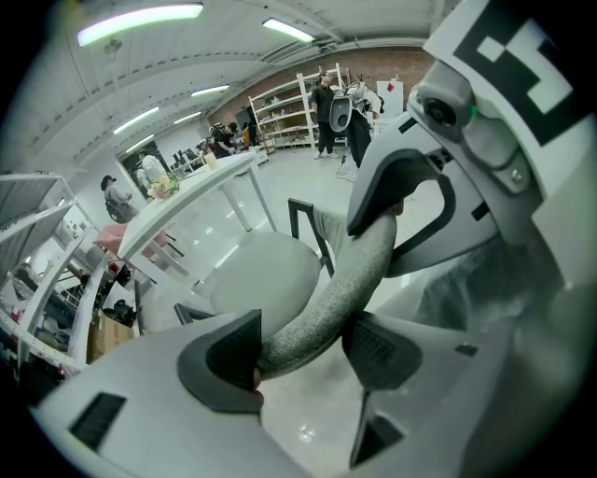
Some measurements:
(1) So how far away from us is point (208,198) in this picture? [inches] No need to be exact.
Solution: It's 101 in away.
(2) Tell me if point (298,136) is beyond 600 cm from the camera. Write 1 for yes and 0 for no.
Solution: 0
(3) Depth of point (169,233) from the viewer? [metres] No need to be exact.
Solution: That's 1.98 m.
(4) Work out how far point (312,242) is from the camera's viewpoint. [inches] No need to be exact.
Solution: Roughly 48 in from the viewpoint.
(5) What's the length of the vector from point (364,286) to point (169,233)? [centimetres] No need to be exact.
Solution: I get 304 cm.
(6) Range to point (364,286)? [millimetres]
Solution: It's roughly 98 mm from the lens.
